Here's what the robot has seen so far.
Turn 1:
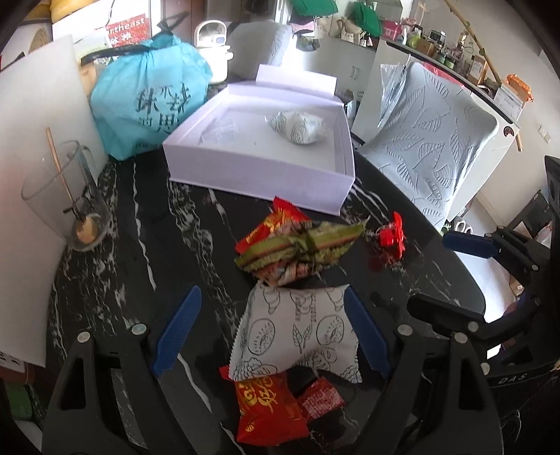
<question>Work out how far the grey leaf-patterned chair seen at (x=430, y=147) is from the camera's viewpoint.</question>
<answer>0.637 metres, roughly.</answer>
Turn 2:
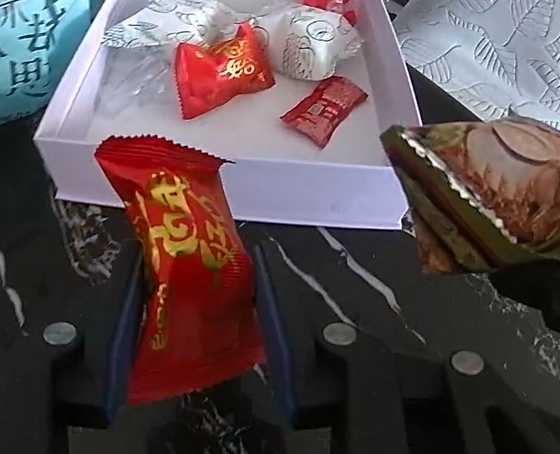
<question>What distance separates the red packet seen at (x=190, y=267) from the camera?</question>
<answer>I'd estimate 0.104 metres.</answer>
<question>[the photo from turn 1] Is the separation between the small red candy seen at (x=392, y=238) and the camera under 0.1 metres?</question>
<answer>no</answer>
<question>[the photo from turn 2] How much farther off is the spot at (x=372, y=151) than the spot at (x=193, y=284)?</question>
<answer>Roughly 0.197 metres.</answer>
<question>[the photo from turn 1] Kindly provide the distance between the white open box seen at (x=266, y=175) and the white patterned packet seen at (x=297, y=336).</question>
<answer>Estimated: 0.163 metres.</answer>
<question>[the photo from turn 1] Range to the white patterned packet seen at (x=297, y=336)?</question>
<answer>I'd say 0.130 metres.</answer>
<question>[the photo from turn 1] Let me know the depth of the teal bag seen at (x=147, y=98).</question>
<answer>Close to 0.207 metres.</answer>
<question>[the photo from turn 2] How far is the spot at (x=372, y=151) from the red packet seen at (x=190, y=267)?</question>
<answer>About 0.225 metres, straight-line.</answer>
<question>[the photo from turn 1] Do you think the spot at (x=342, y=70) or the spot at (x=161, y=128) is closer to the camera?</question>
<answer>The spot at (x=161, y=128), it seems.</answer>
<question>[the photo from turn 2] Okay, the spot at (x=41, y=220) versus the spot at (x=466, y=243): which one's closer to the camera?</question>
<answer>the spot at (x=466, y=243)</answer>
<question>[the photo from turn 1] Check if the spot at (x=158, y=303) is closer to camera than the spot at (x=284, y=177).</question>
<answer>yes</answer>
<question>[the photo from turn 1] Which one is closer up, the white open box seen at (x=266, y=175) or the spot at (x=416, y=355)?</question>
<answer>The spot at (x=416, y=355) is closer to the camera.</answer>
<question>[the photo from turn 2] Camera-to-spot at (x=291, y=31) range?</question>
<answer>0.292 metres or so.</answer>
